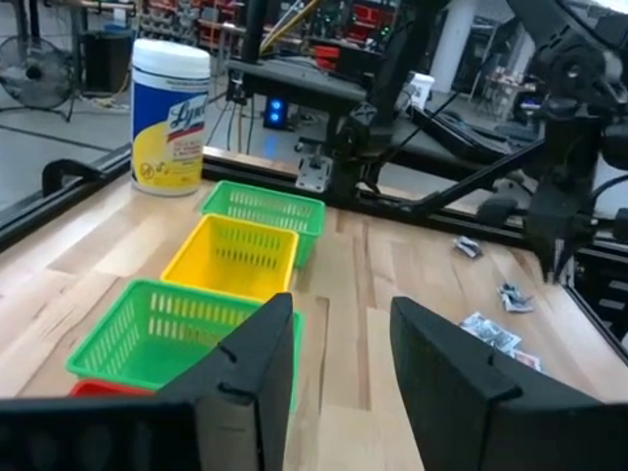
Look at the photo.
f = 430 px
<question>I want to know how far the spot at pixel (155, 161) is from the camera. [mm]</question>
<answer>Approx. 624 millimetres.</answer>
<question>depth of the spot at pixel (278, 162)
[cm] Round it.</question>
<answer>Approx. 88 centimetres.</answer>
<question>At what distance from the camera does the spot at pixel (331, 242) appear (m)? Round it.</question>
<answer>Approx. 0.63 metres.</answer>
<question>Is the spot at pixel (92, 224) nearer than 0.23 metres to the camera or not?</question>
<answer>Nope.</answer>
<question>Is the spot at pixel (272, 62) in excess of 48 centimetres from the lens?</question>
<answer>Yep.</answer>
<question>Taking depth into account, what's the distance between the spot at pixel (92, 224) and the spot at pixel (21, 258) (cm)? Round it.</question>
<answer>Approx. 10 centimetres.</answer>
